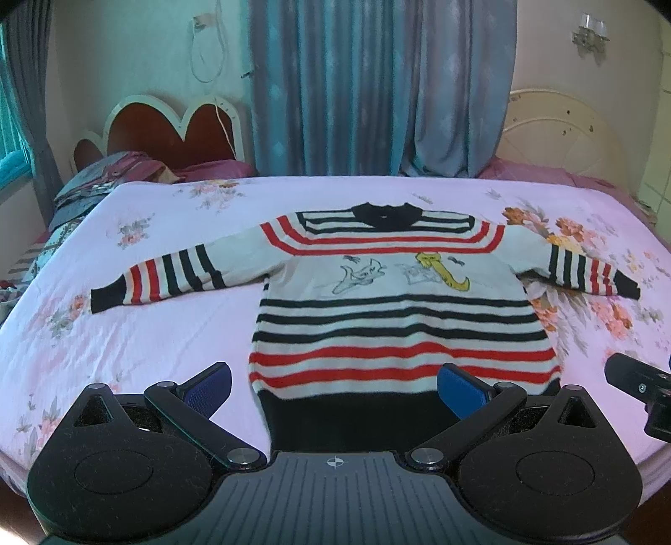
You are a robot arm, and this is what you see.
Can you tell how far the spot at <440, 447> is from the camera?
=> ~6.4 cm
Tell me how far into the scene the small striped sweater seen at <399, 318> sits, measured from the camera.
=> ~41.9 cm
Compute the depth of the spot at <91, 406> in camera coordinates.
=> ~7.0 cm
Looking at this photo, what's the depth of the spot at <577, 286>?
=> ~46.0 cm
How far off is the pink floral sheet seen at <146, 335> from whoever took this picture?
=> ~39.7 cm
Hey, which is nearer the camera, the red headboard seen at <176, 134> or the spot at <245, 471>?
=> the spot at <245, 471>
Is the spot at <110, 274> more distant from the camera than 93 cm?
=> nope
